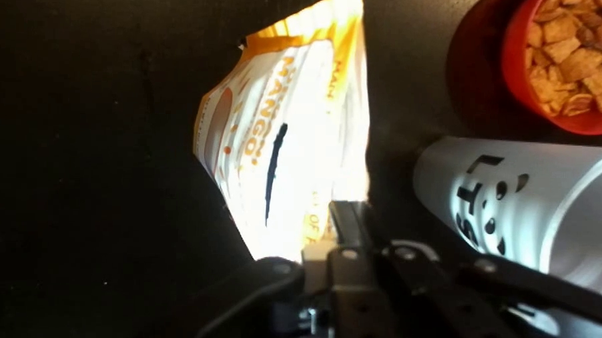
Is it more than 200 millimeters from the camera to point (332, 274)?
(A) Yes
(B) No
B
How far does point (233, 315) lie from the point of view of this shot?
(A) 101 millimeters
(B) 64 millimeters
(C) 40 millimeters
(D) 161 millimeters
A
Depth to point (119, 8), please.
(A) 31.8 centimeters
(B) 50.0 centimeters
A
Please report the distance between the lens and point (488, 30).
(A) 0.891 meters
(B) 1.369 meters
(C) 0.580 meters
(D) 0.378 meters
D
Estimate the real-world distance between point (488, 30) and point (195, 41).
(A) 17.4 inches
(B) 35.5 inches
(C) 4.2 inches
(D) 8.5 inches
D
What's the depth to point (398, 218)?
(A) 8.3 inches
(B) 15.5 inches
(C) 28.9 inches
B
